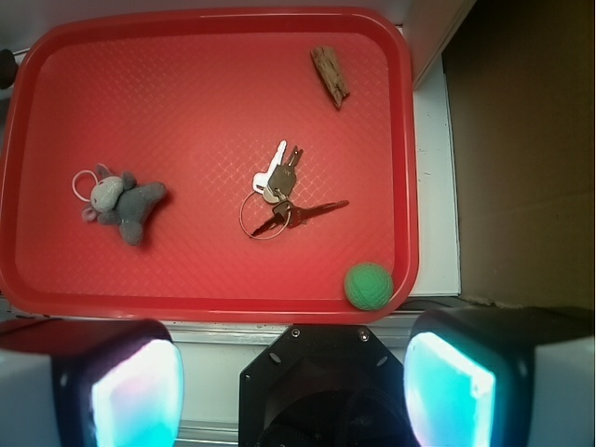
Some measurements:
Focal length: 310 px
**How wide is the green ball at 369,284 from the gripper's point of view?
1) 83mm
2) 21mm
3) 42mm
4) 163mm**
3

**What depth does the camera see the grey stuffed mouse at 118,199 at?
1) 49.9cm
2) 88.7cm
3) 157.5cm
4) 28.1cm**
4

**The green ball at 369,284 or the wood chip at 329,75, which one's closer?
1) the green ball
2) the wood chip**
1

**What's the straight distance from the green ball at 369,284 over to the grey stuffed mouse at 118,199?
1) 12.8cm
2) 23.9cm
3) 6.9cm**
2

